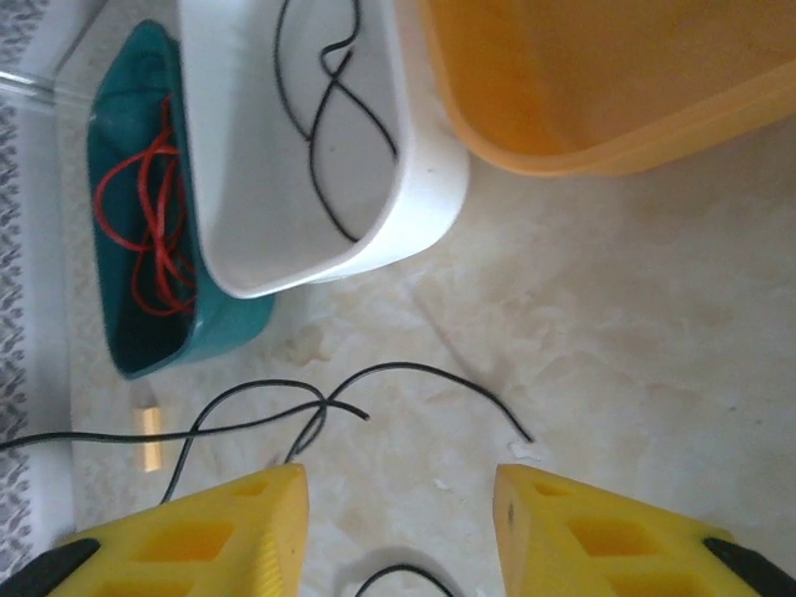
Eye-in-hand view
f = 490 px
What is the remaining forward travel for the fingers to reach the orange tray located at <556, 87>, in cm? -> 16.0 cm
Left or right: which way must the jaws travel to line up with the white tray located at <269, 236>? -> left
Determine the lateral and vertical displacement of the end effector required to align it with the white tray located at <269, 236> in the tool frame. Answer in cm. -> left: 8.2 cm, down: 2.5 cm
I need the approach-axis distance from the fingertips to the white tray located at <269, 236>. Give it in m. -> 0.231 m
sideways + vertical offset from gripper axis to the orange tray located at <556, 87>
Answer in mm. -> right: 68 mm, up: 65 mm
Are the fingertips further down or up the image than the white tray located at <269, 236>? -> down
